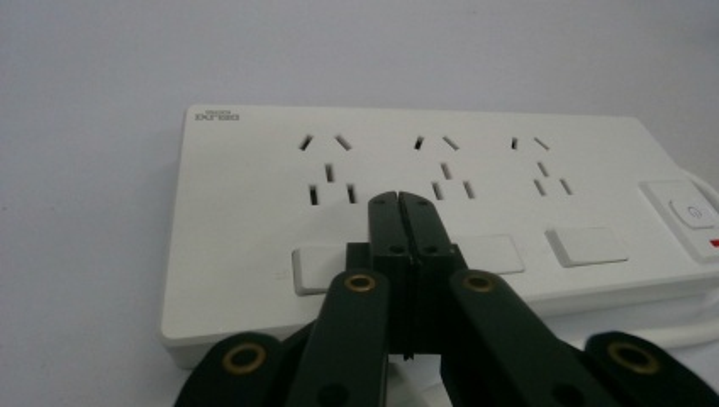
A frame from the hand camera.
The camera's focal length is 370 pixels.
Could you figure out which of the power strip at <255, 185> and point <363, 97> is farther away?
Point <363, 97>
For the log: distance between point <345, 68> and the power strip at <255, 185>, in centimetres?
About 11.2 centimetres
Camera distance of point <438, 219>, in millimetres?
About 90 millimetres
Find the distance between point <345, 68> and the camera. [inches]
About 8.0 inches
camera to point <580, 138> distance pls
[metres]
About 0.168 metres
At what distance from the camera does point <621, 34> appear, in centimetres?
About 30.2 centimetres
